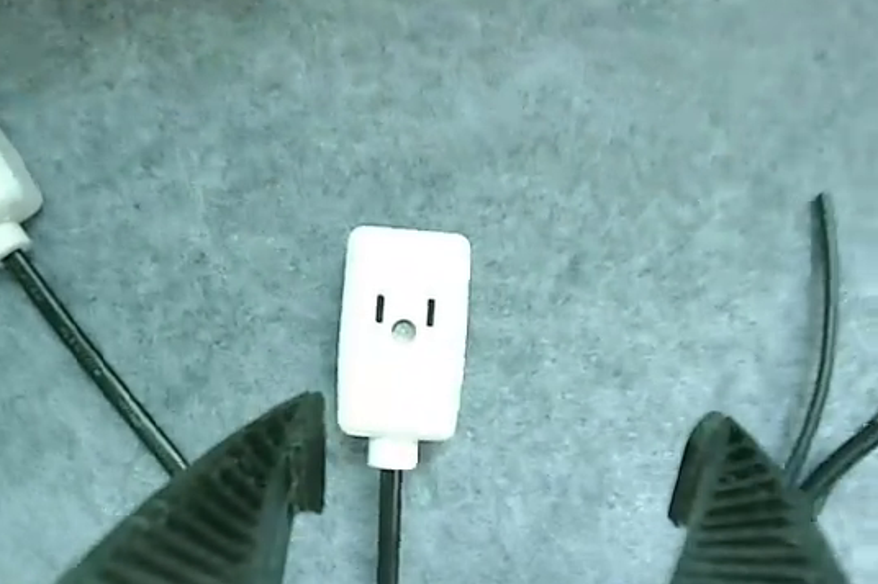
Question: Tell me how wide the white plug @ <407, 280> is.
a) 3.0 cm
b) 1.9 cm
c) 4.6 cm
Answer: a

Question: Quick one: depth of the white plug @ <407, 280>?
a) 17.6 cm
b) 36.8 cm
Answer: a

